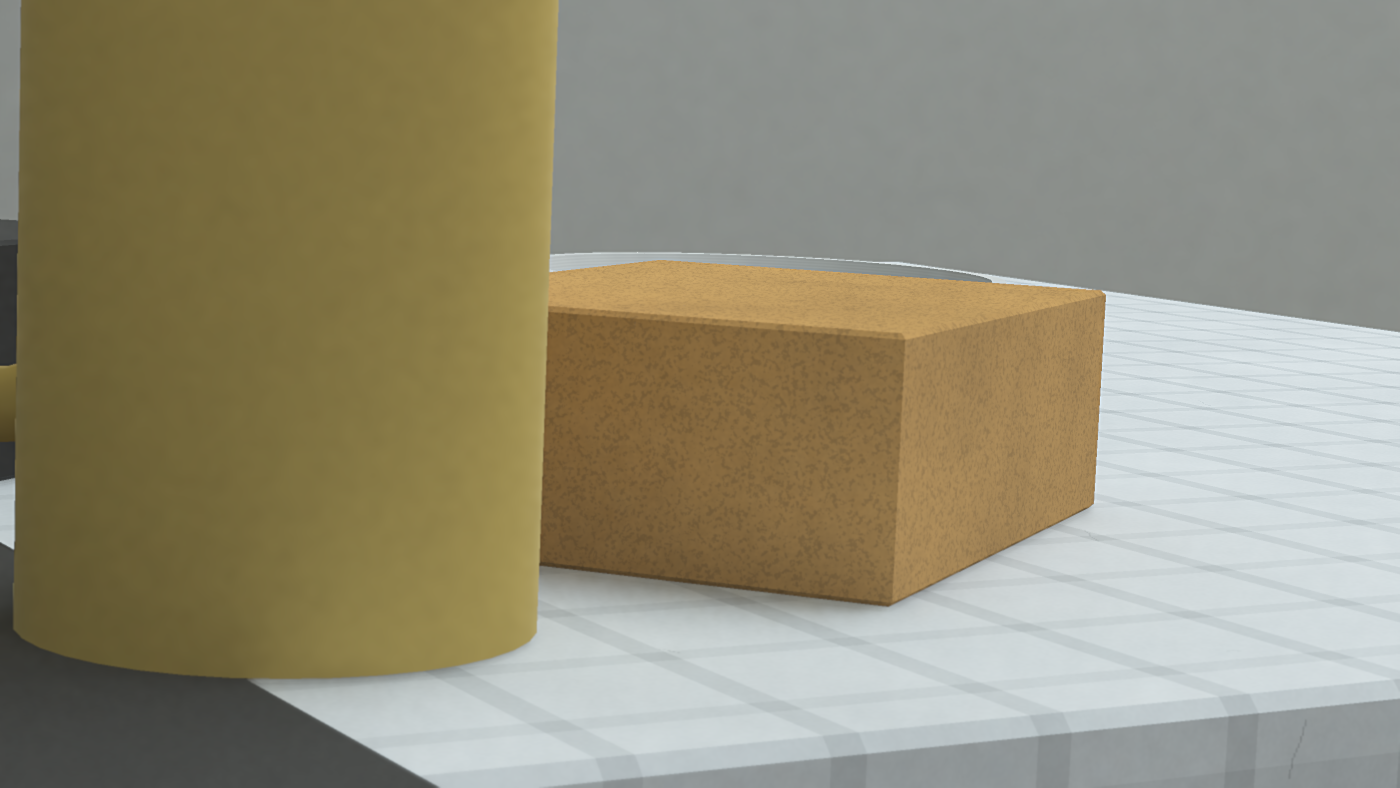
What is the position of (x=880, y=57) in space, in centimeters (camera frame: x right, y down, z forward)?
(23.6, -44.0, 357.7)

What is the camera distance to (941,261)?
3.607 meters

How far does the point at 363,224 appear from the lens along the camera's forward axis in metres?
0.318

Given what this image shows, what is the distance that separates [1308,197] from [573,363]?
3.313 meters

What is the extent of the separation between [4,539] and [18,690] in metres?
0.101

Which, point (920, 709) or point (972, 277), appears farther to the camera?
point (972, 277)

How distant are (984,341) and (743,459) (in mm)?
47

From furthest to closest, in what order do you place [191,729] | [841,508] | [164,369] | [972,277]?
1. [972,277]
2. [841,508]
3. [164,369]
4. [191,729]

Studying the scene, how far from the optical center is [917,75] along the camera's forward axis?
3.579 meters

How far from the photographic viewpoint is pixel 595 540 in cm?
39.9

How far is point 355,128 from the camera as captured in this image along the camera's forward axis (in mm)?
316

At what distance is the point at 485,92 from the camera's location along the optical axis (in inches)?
12.84

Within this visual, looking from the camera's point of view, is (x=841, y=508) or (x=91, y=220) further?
(x=841, y=508)

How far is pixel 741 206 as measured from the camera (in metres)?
3.599

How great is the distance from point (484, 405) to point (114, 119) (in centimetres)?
5.5

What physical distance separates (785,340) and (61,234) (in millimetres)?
107

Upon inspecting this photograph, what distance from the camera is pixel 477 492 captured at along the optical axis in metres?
0.333

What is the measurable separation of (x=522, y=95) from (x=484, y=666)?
0.229ft

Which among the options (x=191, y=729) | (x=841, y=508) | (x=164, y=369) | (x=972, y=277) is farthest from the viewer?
(x=972, y=277)

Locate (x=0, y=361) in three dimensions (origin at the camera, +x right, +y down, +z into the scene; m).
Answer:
(-0.117, -0.005, 0.457)

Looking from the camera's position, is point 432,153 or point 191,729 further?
point 432,153

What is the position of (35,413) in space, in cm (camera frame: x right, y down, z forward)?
(-8.1, 0.2, 33.2)

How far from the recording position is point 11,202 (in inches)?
141.61
